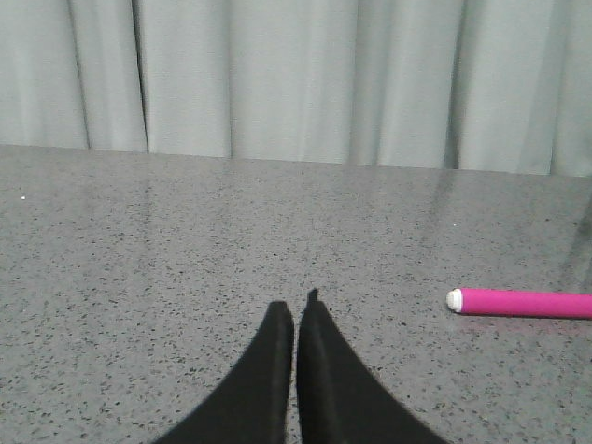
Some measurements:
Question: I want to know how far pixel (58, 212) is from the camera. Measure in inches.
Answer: 15.9 in

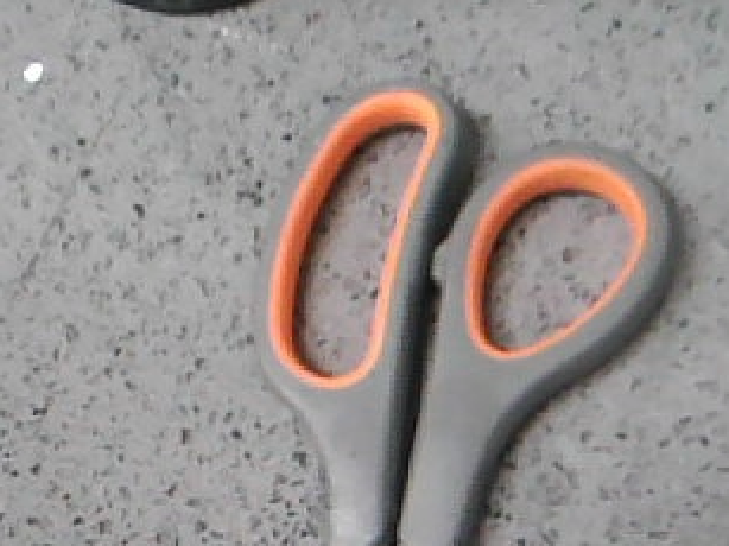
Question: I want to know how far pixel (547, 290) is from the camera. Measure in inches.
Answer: 9.1 in

